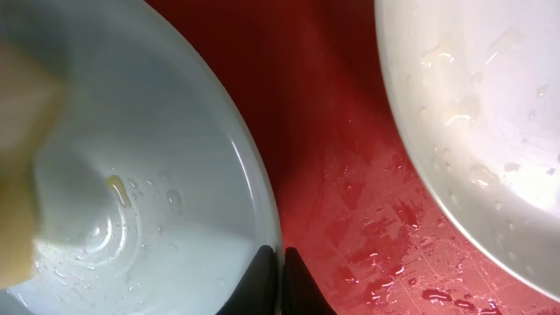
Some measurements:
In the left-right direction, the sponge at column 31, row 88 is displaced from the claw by 9.4 cm to the left.
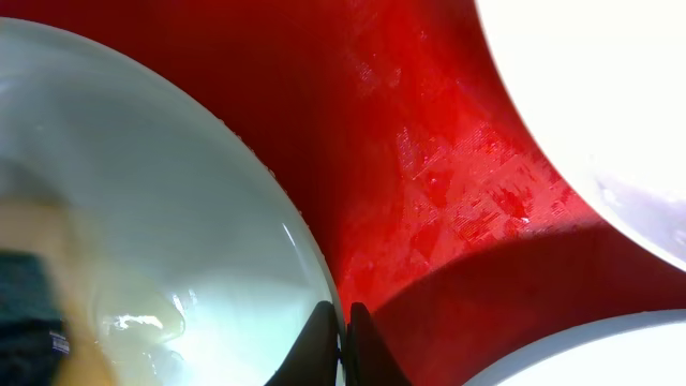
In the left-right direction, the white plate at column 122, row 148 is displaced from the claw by 6.8 cm to the left.
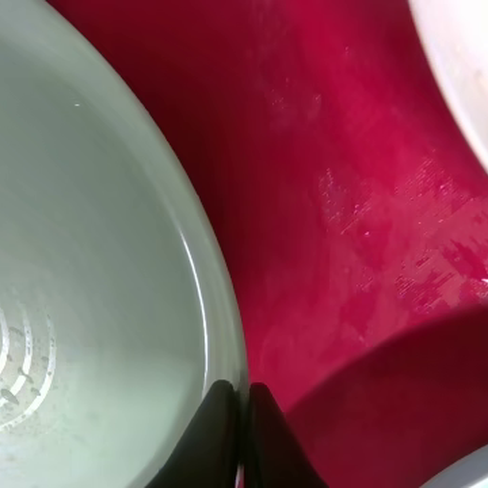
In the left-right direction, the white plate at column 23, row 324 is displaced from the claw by 5.7 cm to the left.
